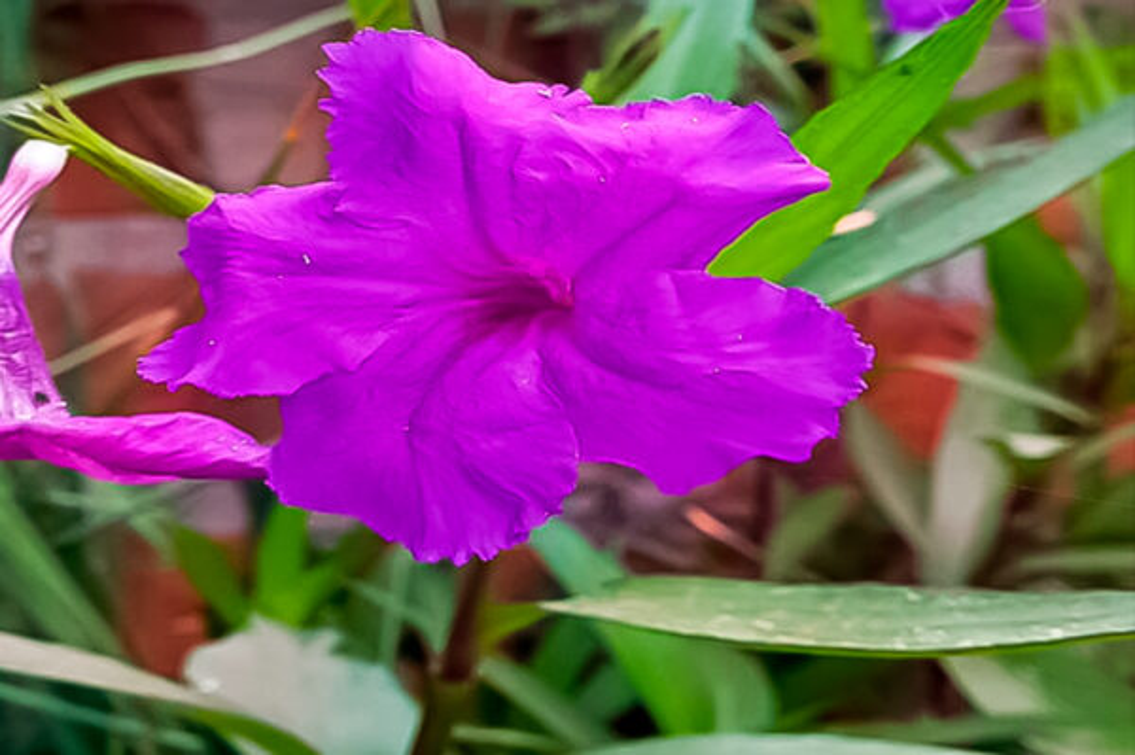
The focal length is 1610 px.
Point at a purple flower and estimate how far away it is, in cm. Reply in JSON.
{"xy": [509, 299], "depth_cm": 11.7}
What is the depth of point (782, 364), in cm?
10.7
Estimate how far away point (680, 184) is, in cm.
10.6
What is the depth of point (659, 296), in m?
0.108
